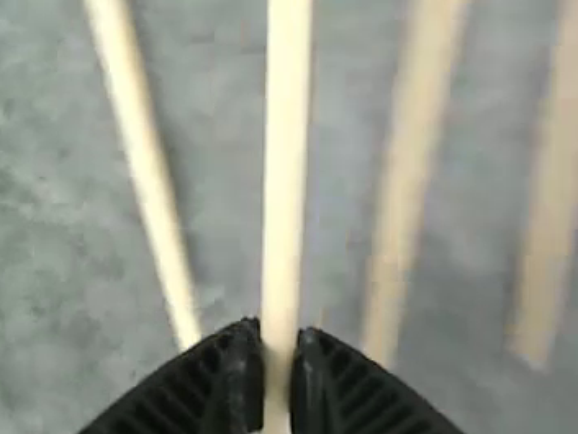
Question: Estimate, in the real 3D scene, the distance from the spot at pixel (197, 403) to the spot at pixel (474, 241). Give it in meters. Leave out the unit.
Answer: 0.085

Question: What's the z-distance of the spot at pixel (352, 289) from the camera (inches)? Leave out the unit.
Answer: 6.8

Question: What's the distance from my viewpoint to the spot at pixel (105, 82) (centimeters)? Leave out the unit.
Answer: 15.0

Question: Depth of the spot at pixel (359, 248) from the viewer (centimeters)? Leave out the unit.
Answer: 16.8

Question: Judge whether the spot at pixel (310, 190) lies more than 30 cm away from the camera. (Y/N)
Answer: N

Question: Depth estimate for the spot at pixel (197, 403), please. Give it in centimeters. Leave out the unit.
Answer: 11.1

